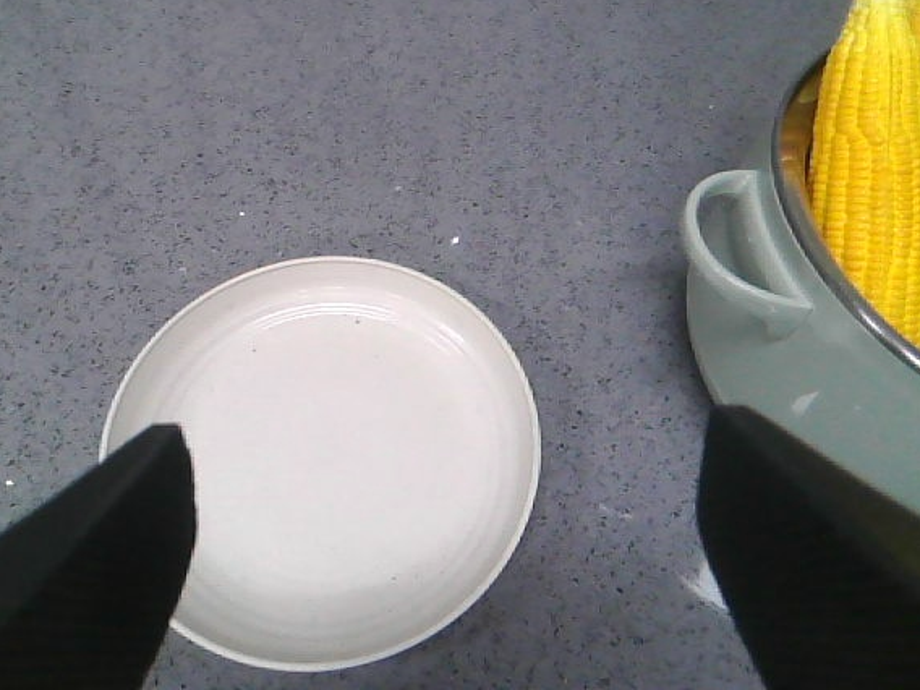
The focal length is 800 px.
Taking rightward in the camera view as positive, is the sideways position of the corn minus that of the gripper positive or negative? positive
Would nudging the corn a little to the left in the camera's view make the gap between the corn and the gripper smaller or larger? smaller
